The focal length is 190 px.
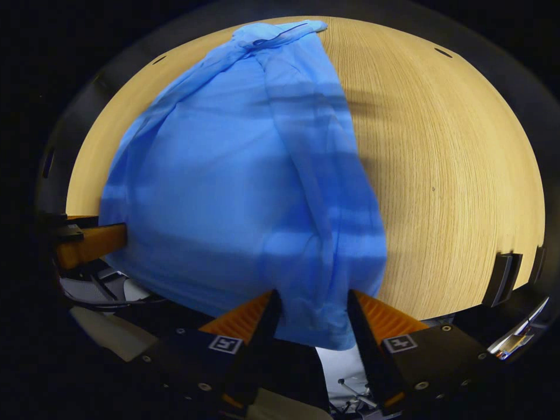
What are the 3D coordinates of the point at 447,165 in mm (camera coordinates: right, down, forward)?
(148, -48, 113)

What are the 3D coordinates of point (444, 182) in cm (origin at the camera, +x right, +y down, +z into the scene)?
(13.9, -2.9, 11.3)

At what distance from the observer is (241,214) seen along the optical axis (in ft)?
0.448

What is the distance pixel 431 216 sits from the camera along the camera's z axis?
113 millimetres

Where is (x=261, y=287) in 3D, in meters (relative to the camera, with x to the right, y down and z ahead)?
(-0.016, 0.067, 0.131)

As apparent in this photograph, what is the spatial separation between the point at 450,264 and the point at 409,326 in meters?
0.090

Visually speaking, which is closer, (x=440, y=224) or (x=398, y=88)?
(x=440, y=224)

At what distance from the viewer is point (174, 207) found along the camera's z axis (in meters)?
0.148

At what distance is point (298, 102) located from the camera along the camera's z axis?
137mm

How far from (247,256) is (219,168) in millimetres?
82

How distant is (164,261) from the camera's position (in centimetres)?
14.3

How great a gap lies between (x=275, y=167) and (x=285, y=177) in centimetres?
1.2

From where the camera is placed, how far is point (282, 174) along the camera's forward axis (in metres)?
0.136

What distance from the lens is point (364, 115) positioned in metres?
0.132

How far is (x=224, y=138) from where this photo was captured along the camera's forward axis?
0.147 metres

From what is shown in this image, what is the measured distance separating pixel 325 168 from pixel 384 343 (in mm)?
128

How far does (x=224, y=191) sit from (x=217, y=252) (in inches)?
2.11

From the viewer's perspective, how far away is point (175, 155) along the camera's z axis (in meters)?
0.154

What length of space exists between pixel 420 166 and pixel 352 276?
11.7cm

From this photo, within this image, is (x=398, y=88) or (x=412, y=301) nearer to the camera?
(x=412, y=301)
